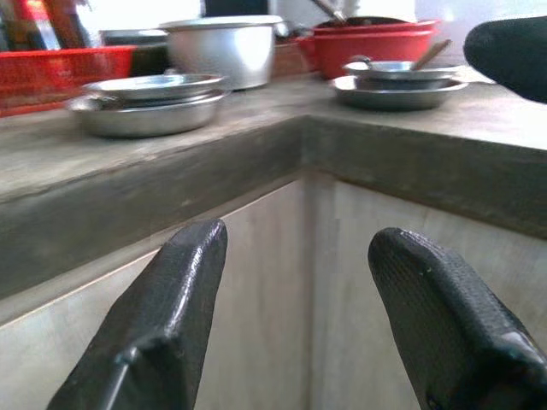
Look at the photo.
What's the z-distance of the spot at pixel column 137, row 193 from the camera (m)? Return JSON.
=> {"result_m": 0.317}
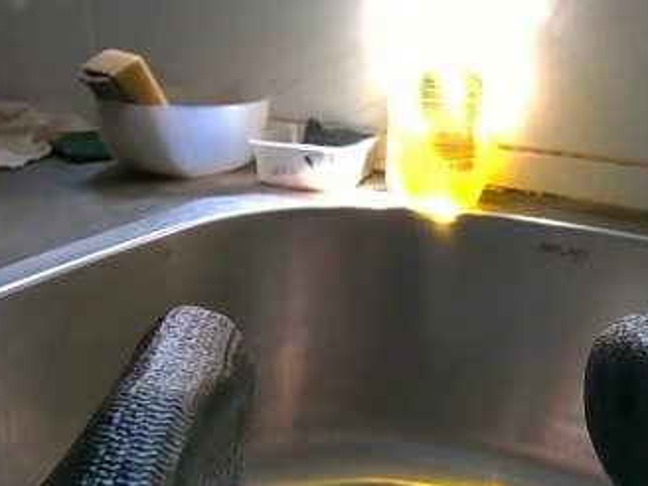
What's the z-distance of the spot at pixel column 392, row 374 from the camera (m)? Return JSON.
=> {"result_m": 0.567}
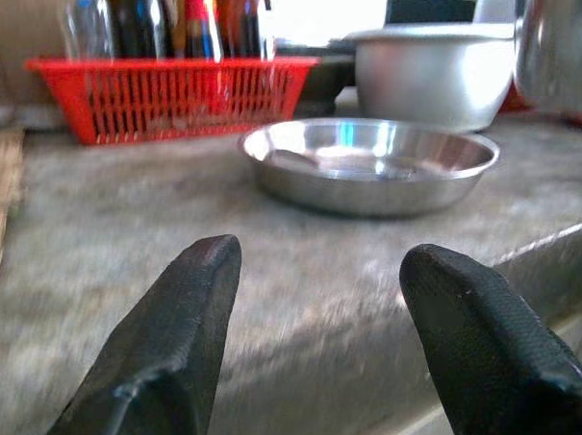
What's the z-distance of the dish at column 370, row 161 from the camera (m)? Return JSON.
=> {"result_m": 0.340}
